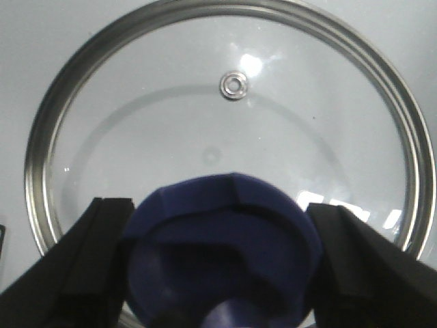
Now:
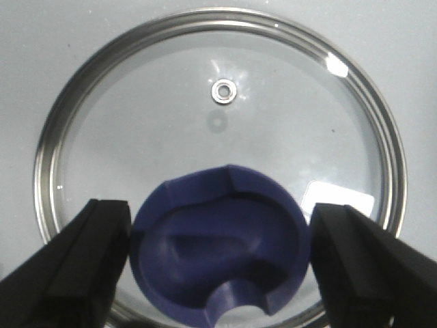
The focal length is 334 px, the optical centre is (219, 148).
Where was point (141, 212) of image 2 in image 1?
moved
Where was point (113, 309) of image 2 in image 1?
hidden
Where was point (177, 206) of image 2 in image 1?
moved
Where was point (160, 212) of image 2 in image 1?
moved
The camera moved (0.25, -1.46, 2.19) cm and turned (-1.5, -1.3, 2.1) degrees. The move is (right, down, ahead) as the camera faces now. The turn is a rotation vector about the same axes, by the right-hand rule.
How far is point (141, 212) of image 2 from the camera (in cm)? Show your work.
In image 1: it moved, so can't triangulate
Estimated depth ~ 11.1 cm
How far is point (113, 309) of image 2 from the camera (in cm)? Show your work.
In image 1: hidden, so can't triangulate
Estimated depth ~ 17.5 cm
